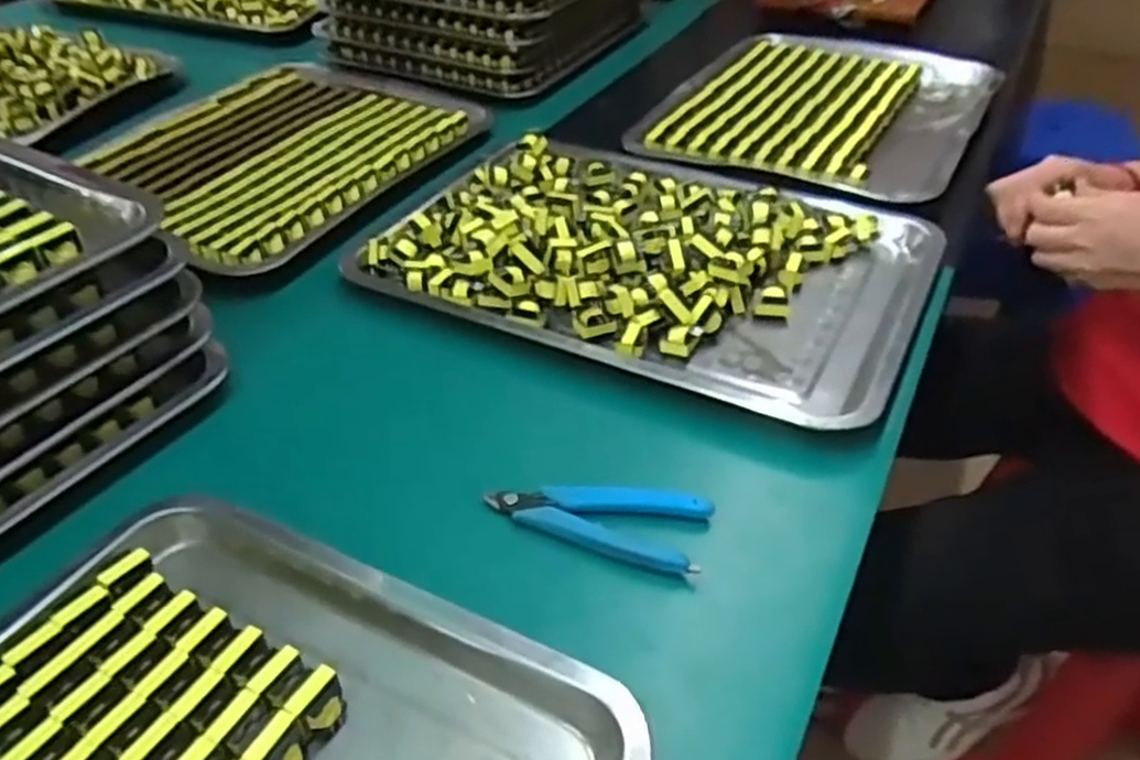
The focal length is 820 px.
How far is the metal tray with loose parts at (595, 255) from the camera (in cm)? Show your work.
Endpoints: (369, 239), (889, 399)
True size ≈ 41.1 cm
Size in the image = √((889 - 369)² + (399 - 239)²) = 544 px
Depth = focal length × true size / size in the image = 820 × 41.1 / 544 = 62.0 cm
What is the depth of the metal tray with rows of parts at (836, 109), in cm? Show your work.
Endpoints: (624, 147), (1002, 73)
True size ≈ 39.2 cm
Size in the image = √((1002 - 624)² + (147 - 73)²) = 385 px
Depth = focal length × true size / size in the image = 820 × 39.2 / 385 = 83.5 cm
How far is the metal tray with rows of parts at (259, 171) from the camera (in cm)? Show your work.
Endpoints: (77, 163), (488, 116)
True size ≈ 38.2 cm
Size in the image = √((488 - 77)² + (163 - 116)²) = 414 px
Depth = focal length × true size / size in the image = 820 × 38.2 / 414 = 75.7 cm
